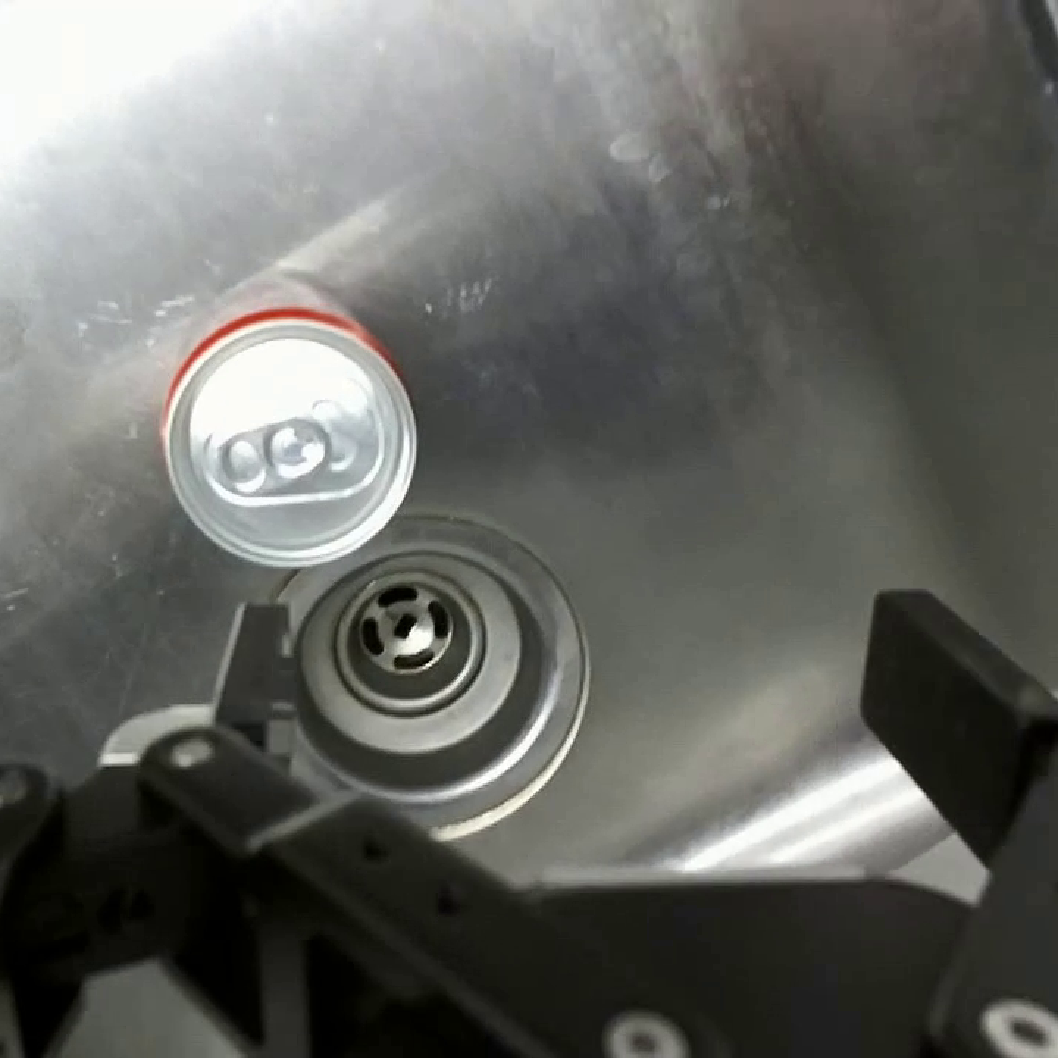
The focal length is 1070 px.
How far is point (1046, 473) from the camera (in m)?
0.28
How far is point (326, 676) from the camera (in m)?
0.39
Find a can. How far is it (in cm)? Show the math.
Pixel: (291, 431)
Edges: (191, 348), (386, 522)
Apparent size = √((386 - 191)² + (522 - 348)²) = 261 px
Actual size ≈ 5.7 cm
Distance = focal length · actual size / apparent size = 1070 · 5.7 / 261 = 23.4 cm
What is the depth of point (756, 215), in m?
0.33
